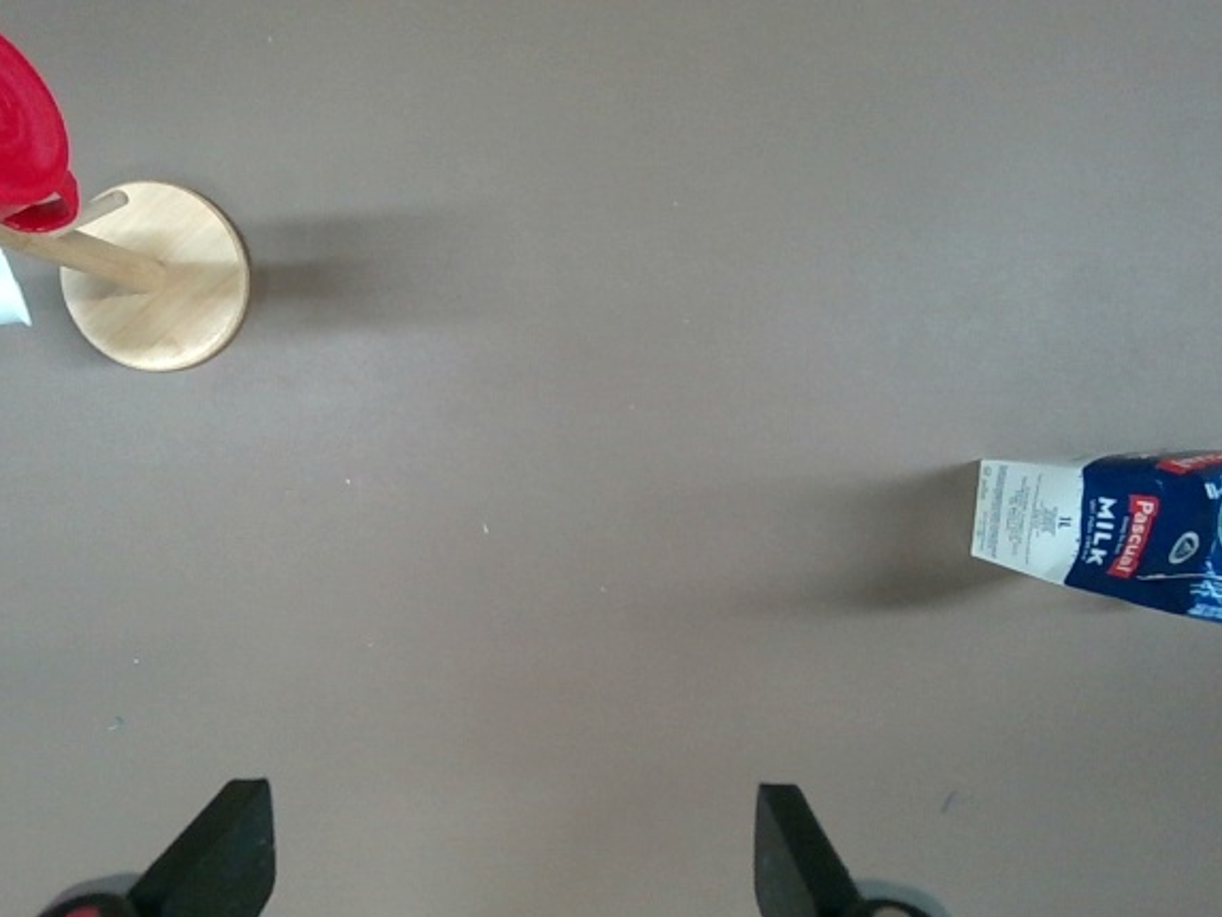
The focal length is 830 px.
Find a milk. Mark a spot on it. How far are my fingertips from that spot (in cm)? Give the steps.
Where the fingertips would meet: at (513, 833), depth ≈ 16.4 cm
Milk: at (1110, 536), depth ≈ 45.7 cm
Forward = object depth − fingertip depth = 45.7 − 16.4 = 29.3 cm
Right of the fingertips ≈ 31.4 cm
Down from the fingertips ≈ -5.4 cm
Straight-line distance = √(forward² + right² + down²) = √(29.3² + 31.4² + (-5.4)²) = 43.3 cm
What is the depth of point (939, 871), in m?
0.628
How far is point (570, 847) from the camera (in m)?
0.623
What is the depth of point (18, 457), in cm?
58.3
